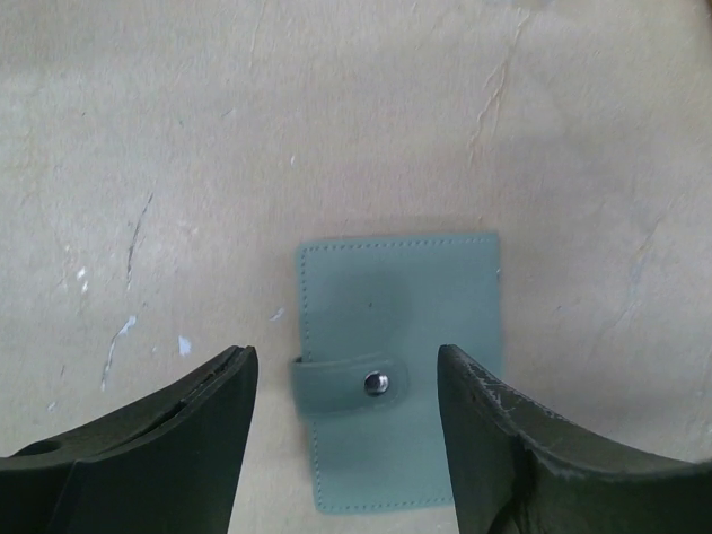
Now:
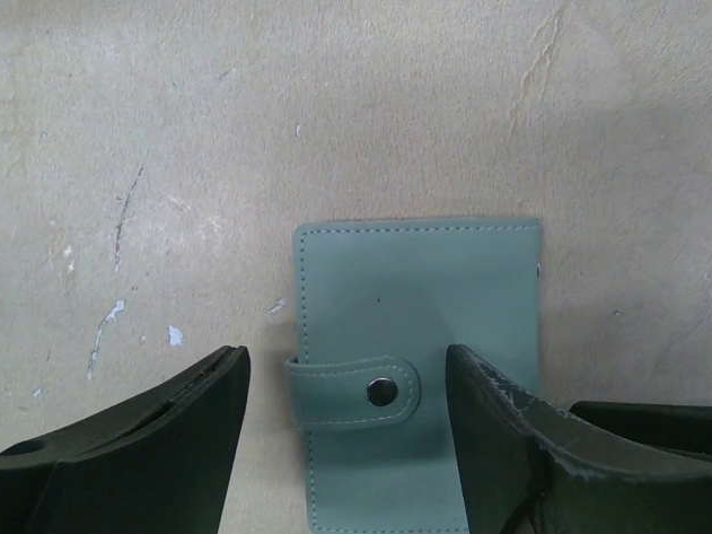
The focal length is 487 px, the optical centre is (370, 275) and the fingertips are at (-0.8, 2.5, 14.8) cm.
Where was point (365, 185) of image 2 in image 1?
[351, 207]
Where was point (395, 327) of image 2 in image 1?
[385, 328]
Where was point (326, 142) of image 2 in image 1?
[317, 171]
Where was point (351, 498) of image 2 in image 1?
[352, 478]
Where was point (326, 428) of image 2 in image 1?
[328, 418]
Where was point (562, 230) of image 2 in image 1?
[515, 241]
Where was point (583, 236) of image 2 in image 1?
[532, 245]
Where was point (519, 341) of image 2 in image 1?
[485, 336]
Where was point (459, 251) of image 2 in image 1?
[434, 261]
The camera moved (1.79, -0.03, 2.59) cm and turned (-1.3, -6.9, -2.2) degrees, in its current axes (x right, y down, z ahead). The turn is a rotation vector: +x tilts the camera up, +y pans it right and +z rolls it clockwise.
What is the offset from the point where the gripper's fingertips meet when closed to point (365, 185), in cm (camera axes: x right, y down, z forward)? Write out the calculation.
Match in image 1: (351, 207)
Lens distortion: small
With the camera's turn undone = (351, 207) rotated by (1.3, 6.9, 2.2) degrees = (413, 196)
Parallax in x = 413 - 365 = 48 px
Pixels from centre = 413 - 370 = 43 px
Depth = (focal length · move right - pixels from centre · move ahead) / parallax = (487 · 1.79 - 43 · 2.59) / 48 = (871.73 - 111.37) / 48 = 760.36 / 48 = 15.8 cm
Right of the camera = (x - centre x) · depth / focal length = (365 - 370) · 15.8 / 487 = -0.2 cm
Down from the camera = (y - centre y) · depth / focal length = (185 - 275) · 15.8 / 487 = -2.9 cm
From the fingertips = (right, down, depth) - fingertips = (-0.2, -2.9, 15.8) - (-0.8, 2.5, 14.8) = (0.6, -5.4, 1.0) cm
Is that point where the fingertips would close? no
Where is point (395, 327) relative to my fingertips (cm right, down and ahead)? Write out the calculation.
Match in image 1: (385, 328)
Lens distortion: small
With the camera's turn undone = (385, 328) rotated by (1.3, 6.9, 2.2) degrees = (442, 319)
Parallax in x = 442 - 395 = 47 px
Pixels from centre = 442 - 370 = 72 px
Depth = (focal length · move right - pixels from centre · move ahead) / parallax = (487 · 1.79 - 72 · 2.59) / 47 = (871.73 - 186.48) / 47 = 685.25 / 47 = 14.6 cm
Right of the camera = (x - centre x) · depth / focal length = (395 - 370) · 14.6 / 487 = 0.7 cm
Down from the camera = (y - centre y) · depth / focal length = (327 - 275) · 14.6 / 487 = 1.6 cm
From the fingertips = (right, down, depth) - fingertips = (0.7, 1.6, 14.6) - (-0.8, 2.5, 14.8) = (1.5, -0.9, -0.2) cm
Is that point where the fingertips would close? maybe
